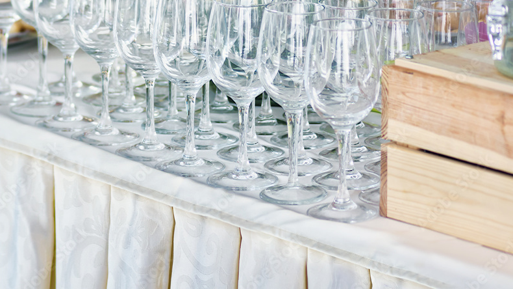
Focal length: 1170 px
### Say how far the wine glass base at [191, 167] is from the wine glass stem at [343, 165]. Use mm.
Just about 171 mm.

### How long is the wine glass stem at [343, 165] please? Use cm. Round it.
Approximately 7 cm.

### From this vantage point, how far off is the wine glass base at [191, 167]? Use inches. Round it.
I'd estimate 46 in.

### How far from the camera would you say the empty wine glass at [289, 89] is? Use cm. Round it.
108 cm or so.

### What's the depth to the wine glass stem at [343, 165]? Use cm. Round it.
Its depth is about 107 cm.

